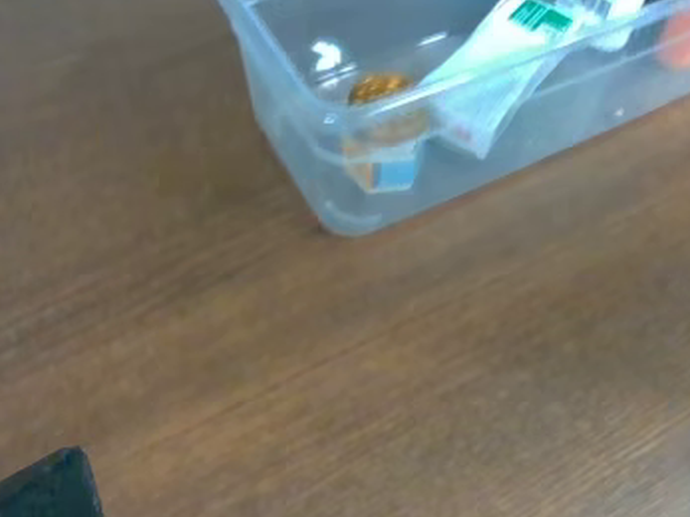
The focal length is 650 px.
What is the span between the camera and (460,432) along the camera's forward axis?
0.924 ft

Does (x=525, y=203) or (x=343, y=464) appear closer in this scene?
(x=343, y=464)

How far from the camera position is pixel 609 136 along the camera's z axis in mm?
376

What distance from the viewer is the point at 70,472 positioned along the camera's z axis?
0.094 metres

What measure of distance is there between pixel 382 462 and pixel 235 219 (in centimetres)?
14.6

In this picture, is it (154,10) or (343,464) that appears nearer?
(343,464)

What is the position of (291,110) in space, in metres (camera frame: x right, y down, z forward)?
(-0.021, -0.062, 0.272)

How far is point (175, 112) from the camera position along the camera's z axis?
0.385 metres

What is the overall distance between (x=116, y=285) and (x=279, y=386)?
0.096m

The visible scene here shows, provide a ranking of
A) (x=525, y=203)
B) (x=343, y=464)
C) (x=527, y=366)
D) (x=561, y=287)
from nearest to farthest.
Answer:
(x=343, y=464), (x=527, y=366), (x=561, y=287), (x=525, y=203)

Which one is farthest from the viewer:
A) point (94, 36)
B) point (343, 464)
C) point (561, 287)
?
point (94, 36)

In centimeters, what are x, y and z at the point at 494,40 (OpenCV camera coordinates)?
(8.7, -12.7, 36.6)

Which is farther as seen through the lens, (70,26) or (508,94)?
(70,26)

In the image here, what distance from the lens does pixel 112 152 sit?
14.52 inches

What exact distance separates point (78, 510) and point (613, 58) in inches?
11.83

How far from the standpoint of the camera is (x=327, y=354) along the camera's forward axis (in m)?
0.303

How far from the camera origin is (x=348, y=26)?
37.5 centimetres

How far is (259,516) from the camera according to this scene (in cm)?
26.5

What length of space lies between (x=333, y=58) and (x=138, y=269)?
167 millimetres

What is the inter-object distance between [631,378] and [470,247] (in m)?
0.102

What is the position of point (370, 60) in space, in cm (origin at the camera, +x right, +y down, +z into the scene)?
(1.7, -12.4, 40.4)

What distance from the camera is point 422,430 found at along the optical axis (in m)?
0.283
